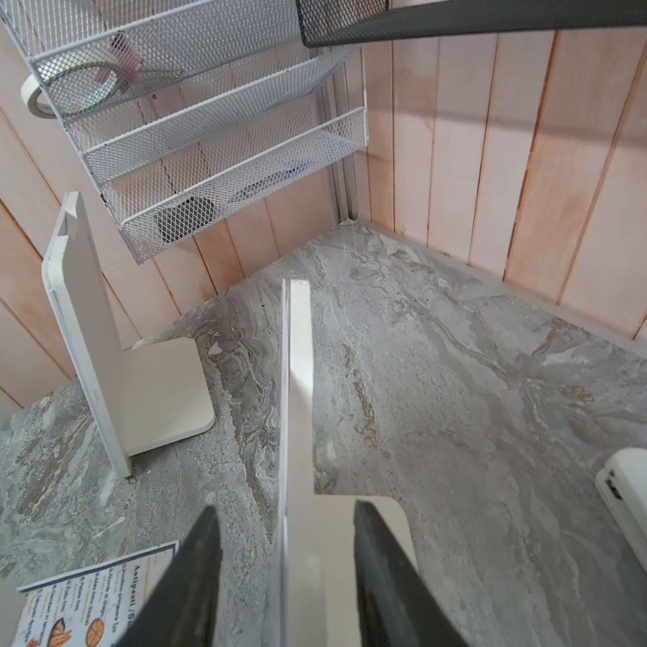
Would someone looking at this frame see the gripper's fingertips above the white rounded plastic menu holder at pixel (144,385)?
No
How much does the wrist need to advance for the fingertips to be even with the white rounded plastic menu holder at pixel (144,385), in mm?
274 mm
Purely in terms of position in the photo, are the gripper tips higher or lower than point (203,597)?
Higher
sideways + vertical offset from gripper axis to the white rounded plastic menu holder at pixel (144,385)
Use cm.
Left 17 cm; down 16 cm
